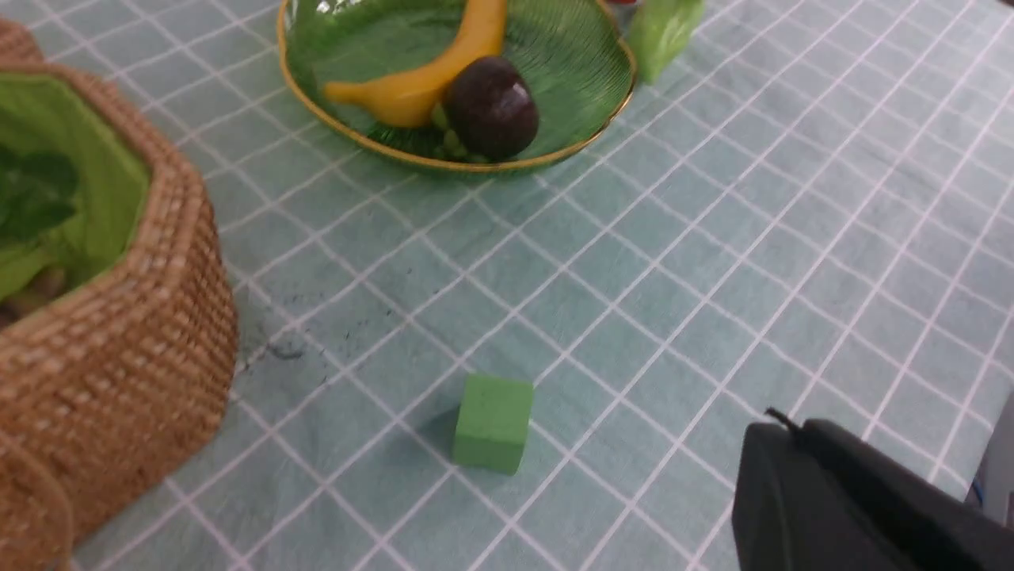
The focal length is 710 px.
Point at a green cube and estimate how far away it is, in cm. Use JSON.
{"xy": [493, 434], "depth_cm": 35.0}
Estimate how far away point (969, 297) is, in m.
0.513
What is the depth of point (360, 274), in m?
0.443
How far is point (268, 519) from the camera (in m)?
0.342
